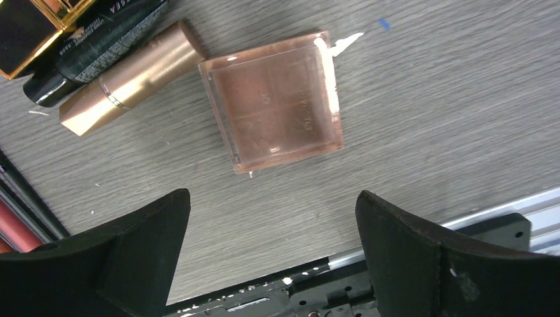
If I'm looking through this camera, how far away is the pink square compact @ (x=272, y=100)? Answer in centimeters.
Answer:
15.4 centimeters
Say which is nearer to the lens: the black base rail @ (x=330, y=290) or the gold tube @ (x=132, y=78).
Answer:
the gold tube
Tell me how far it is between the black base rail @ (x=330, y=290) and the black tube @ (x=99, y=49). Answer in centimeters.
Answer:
23.0 centimeters
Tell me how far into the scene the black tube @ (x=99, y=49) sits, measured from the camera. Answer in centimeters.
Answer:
12.7 centimeters
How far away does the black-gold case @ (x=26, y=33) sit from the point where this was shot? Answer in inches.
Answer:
4.7 inches
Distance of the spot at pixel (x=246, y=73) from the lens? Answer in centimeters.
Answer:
14.8 centimeters
